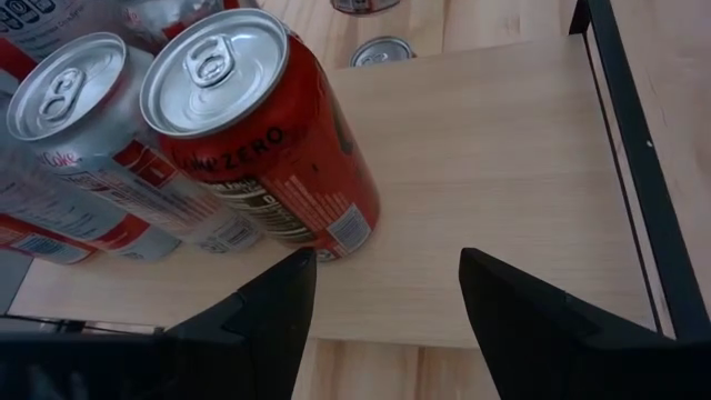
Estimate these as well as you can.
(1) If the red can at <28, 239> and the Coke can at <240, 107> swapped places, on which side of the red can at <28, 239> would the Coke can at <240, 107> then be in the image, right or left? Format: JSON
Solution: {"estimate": "left"}
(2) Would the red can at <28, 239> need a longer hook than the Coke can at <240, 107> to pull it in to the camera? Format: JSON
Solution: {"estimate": "yes"}
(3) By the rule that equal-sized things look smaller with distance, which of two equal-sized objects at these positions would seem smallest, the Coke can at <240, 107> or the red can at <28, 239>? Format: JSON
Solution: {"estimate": "the red can"}
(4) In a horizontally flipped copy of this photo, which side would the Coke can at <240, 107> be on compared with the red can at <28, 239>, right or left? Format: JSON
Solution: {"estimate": "left"}
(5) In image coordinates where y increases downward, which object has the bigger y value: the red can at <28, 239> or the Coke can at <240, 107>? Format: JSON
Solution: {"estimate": "the red can"}
